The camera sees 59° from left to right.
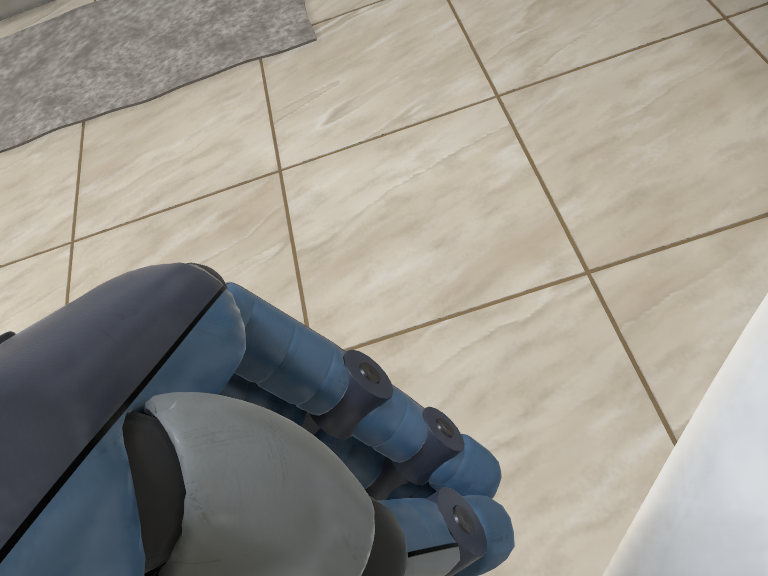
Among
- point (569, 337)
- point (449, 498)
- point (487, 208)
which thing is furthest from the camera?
point (487, 208)

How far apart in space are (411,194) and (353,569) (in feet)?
3.356

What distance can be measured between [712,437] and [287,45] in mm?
1406

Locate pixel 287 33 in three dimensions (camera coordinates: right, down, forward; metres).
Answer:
(-0.204, -0.538, 1.435)

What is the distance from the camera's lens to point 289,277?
1.061 metres

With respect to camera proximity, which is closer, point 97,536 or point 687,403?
point 97,536

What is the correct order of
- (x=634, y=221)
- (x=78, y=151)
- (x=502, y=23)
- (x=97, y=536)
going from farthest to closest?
(x=78, y=151) → (x=502, y=23) → (x=634, y=221) → (x=97, y=536)

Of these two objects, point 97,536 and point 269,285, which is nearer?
point 97,536

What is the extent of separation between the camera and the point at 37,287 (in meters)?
1.188

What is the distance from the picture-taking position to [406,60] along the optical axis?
4.249 feet

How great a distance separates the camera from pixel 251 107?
1.330m

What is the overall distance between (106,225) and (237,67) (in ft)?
1.444

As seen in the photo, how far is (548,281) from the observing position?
0.943 m

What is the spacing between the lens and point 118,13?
5.467 ft

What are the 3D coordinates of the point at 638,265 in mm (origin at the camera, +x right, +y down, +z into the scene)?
(346, -31, 922)

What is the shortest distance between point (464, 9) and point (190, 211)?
66.6 centimetres

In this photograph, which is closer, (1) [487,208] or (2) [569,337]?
(2) [569,337]

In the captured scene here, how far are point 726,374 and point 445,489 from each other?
0.078m

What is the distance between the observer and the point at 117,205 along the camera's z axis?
1.261m

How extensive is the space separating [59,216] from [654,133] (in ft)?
3.489

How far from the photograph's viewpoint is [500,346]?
0.904m

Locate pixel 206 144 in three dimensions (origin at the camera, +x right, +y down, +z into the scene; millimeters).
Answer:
(-340, -275, 1299)

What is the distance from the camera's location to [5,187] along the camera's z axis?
1.379 meters
